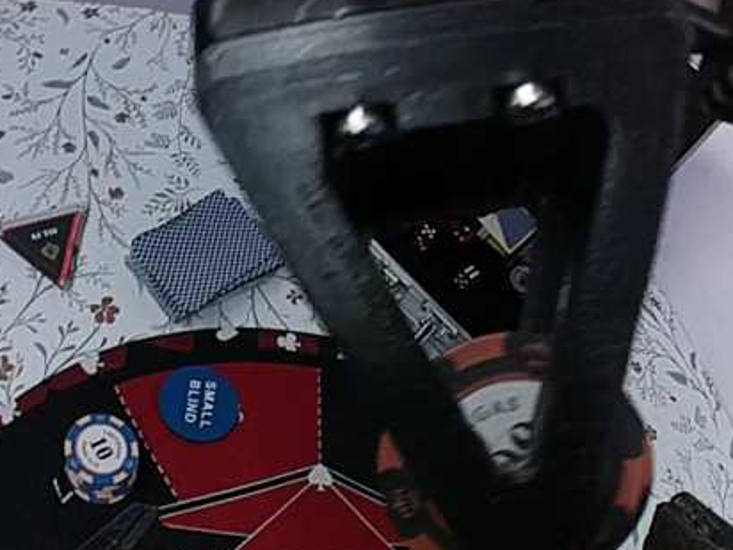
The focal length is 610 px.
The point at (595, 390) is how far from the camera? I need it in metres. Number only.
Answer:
0.075
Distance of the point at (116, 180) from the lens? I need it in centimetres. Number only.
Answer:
41.9
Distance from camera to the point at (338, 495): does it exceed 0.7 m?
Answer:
no
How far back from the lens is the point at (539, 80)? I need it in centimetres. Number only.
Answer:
6.8
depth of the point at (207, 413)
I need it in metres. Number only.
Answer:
0.345
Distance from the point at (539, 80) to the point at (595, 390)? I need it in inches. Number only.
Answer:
1.6
